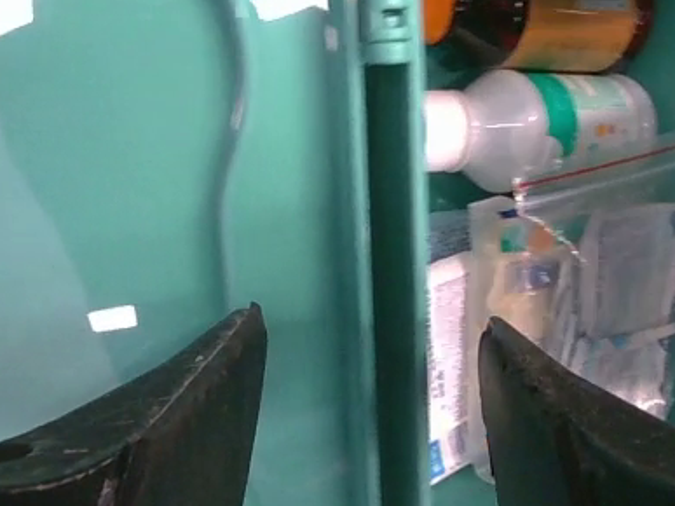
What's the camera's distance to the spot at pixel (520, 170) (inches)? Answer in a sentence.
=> In this image, the depth of the spot at pixel (520, 170) is roughly 9.1in.
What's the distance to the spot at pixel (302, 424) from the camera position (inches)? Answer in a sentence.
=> Relative to the camera, the spot at pixel (302, 424) sits at a depth of 6.5in.
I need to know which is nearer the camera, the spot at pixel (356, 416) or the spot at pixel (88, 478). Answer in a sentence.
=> Of the spot at pixel (356, 416) and the spot at pixel (88, 478), the camera is closer to the spot at pixel (88, 478).
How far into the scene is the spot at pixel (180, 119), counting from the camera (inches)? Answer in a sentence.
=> Relative to the camera, the spot at pixel (180, 119) sits at a depth of 5.8in.
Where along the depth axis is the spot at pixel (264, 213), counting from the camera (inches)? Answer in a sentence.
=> The spot at pixel (264, 213) appears at a camera distance of 5.9in.
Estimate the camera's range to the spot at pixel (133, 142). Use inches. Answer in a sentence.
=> The camera sees the spot at pixel (133, 142) at a depth of 5.8in.
